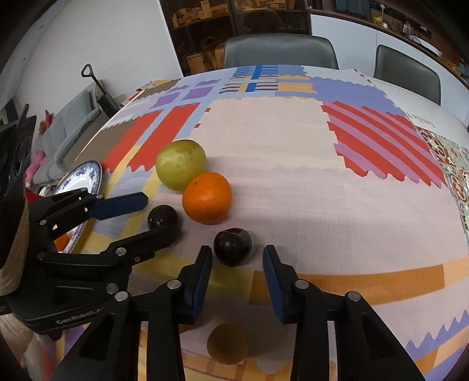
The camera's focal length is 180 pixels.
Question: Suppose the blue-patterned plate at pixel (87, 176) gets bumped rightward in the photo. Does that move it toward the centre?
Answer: yes

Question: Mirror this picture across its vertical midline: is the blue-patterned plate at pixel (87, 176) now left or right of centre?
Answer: right

